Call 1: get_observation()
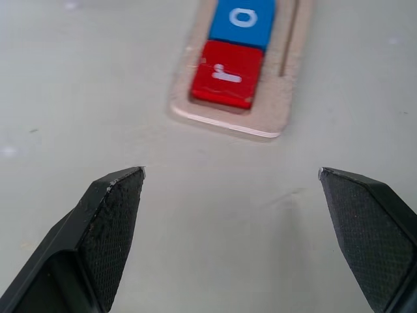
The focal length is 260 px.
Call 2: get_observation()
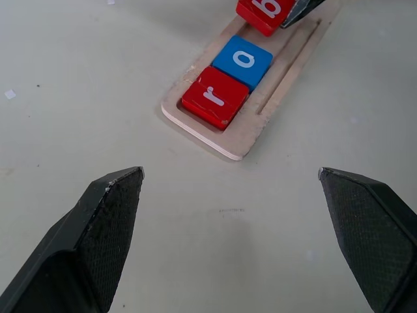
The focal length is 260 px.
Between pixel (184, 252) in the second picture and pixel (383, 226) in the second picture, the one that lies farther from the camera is pixel (184, 252) in the second picture.
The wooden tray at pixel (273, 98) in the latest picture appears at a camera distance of 6.2 inches.
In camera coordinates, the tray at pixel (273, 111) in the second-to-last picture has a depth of 4.9 inches.
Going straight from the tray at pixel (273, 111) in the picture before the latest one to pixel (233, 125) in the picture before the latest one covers 0.8 inches.
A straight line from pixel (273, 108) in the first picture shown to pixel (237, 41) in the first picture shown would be 1.5 inches long.
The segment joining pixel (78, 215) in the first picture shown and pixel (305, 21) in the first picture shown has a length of 5.6 inches.
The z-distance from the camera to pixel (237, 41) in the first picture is 5.0 inches.
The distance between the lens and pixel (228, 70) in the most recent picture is 6.2 inches.
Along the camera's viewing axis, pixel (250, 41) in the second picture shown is 6.9 inches out.
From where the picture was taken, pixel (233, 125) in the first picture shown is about 4.8 inches away.
